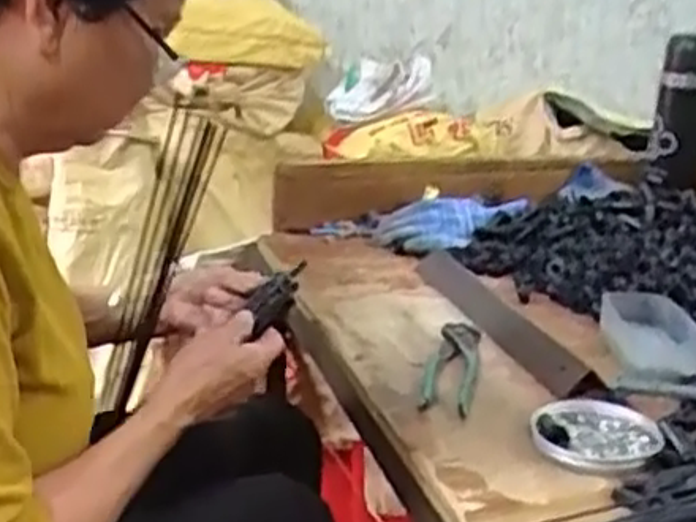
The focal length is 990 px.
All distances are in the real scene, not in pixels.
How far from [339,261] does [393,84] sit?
131.2cm

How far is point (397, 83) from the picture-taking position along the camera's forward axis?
2329mm

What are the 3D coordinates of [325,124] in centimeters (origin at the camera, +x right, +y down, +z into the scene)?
(-5.5, -32.2, 233.9)

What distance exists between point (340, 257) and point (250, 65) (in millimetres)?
1263

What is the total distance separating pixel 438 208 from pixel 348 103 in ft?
3.87

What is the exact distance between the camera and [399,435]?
75.2cm

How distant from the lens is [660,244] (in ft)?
3.32

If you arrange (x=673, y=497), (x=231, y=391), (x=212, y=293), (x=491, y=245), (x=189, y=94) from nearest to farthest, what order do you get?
(x=673, y=497), (x=231, y=391), (x=212, y=293), (x=491, y=245), (x=189, y=94)

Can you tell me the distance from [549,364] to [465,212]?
371mm

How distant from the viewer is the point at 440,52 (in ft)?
8.85

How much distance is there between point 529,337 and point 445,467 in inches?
8.22

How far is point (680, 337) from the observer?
881 mm

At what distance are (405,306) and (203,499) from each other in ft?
0.96

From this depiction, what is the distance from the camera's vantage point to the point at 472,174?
47.34 inches

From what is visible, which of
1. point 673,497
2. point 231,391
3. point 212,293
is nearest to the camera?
point 673,497

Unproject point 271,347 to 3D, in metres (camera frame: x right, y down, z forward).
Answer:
(-0.065, 0.072, 0.833)

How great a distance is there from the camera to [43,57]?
2.158ft

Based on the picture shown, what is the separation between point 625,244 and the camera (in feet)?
3.40

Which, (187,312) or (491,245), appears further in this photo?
(491,245)

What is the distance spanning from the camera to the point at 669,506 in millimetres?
635

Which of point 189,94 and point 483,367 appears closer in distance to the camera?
point 483,367

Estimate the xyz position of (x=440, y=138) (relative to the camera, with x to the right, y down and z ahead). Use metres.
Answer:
(0.201, -0.268, 2.199)

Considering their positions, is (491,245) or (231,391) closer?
(231,391)
